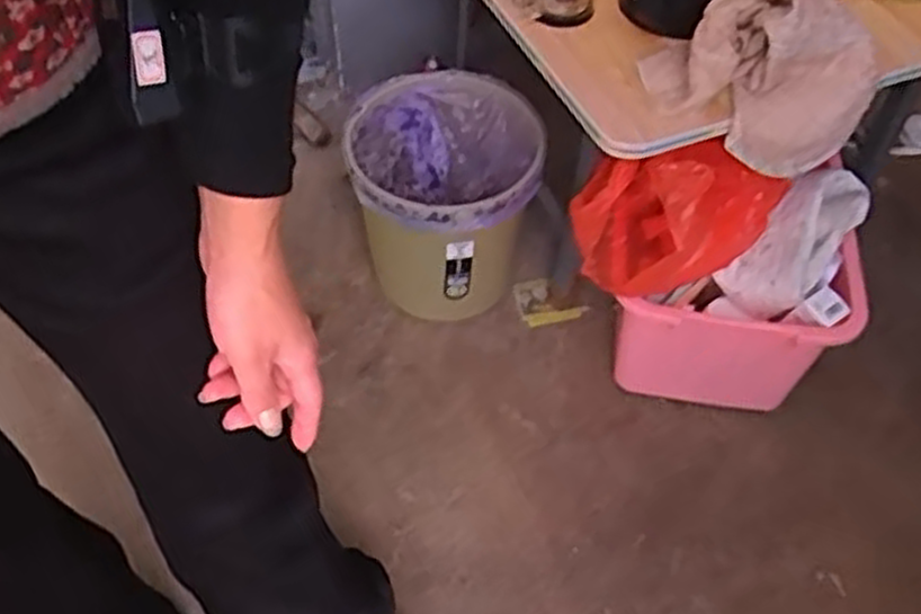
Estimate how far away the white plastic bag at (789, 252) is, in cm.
108.1
